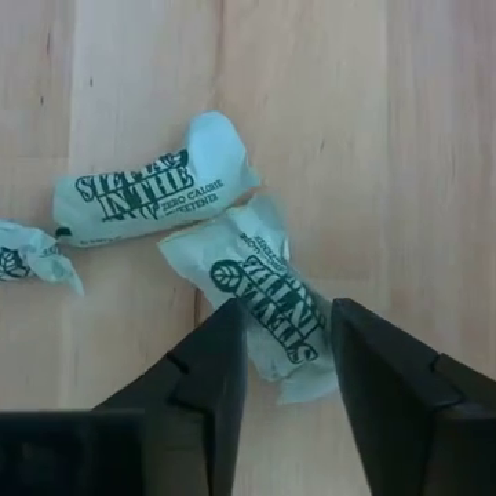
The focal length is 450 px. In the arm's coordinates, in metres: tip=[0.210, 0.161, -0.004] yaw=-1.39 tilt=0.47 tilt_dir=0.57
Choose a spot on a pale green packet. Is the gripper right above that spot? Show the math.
Pale green packet: pixel (229, 254)
Going straight down, the gripper lands at: (299, 321)
Error right in the image ≈ -0.016 m
Error up in the image ≈ 0.016 m
Image right, in the arm's axes = (cos(yaw), sin(yaw)) = (cos(-1.39), sin(-1.39)) = (0.180, -0.984)
Image up, in the arm's axes = (-sin(yaw), cos(yaw)) = (0.984, 0.180)
Move = error right * image right + error up * image up = -0.016 * (0.180, -0.984) + 0.016 * (0.984, 0.180) = (0.013, 0.019) m
Target = tip + move = (0.210, 0.161) + (0.013, 0.019) = (0.223, 0.180) m
Length of the move = sqrt(0.013^2 + 0.019^2) = 0.023 m
Lined up (within 0.02 m)? 0.023 >= 0.02, so no
